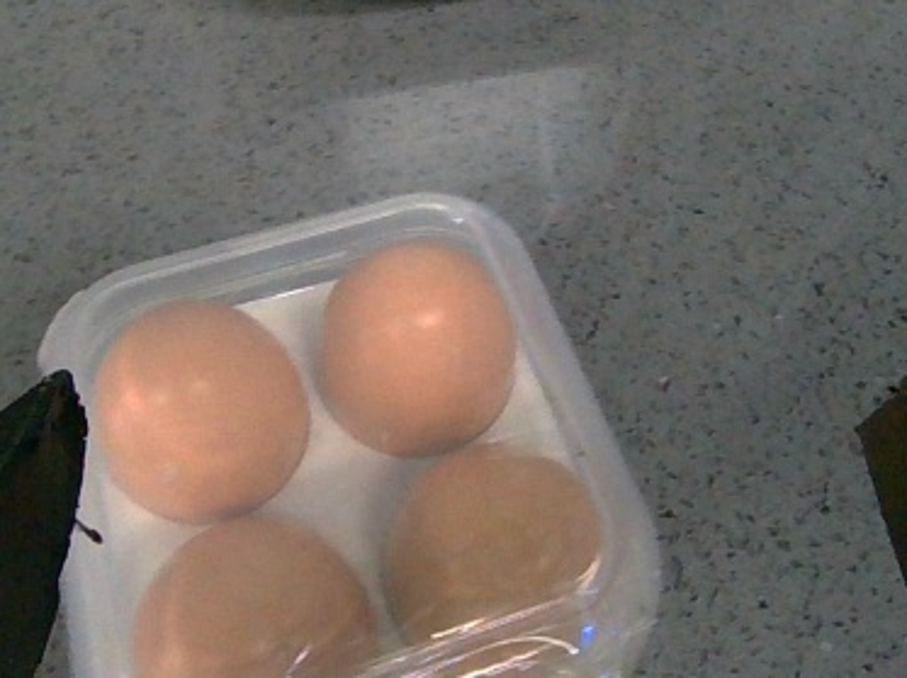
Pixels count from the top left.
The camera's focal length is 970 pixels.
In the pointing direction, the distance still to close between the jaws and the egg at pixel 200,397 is 5.6 centimetres.
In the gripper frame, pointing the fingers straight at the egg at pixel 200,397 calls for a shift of 4.2 centimetres to the left and 4.7 centimetres down.
